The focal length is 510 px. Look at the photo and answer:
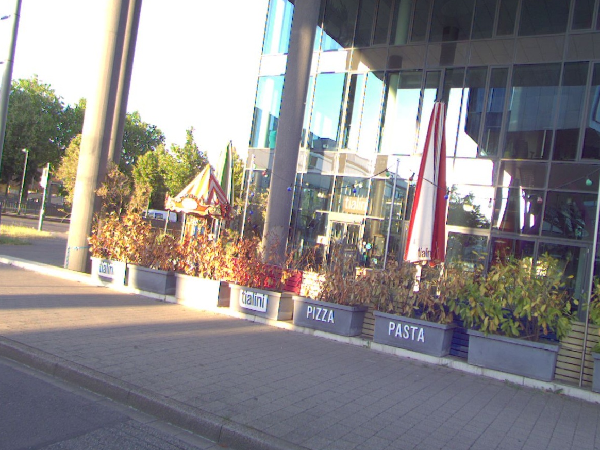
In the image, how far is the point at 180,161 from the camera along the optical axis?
3163 cm

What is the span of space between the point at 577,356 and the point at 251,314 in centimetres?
458

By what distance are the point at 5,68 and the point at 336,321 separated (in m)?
15.9

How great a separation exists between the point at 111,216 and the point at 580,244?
39.3 feet

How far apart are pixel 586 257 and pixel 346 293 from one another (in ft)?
29.8

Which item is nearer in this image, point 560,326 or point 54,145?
point 560,326

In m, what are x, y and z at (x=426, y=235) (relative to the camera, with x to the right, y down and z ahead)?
(2.60, 0.21, 10.32)

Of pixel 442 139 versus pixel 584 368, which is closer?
pixel 584 368

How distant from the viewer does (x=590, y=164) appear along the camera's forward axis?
519 inches

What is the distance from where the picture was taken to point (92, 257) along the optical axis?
404 inches

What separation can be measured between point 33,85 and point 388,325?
75.6 metres

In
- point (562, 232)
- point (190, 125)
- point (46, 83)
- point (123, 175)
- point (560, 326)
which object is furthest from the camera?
point (46, 83)

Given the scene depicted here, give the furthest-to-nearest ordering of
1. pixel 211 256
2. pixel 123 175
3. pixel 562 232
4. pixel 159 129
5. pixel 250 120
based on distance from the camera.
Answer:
pixel 159 129
pixel 250 120
pixel 562 232
pixel 123 175
pixel 211 256

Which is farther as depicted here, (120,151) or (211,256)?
(120,151)

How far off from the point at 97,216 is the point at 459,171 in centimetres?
1019

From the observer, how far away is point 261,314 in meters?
7.87

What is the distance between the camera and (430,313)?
22.1ft

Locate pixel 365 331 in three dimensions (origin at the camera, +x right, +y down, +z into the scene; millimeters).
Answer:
(970, 1517, 7434)

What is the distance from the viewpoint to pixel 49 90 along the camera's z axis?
7424cm

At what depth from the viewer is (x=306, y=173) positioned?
18.1 meters

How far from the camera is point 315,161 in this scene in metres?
18.0

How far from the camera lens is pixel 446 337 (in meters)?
6.41

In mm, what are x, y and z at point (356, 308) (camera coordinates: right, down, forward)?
(807, 1127, 7076)
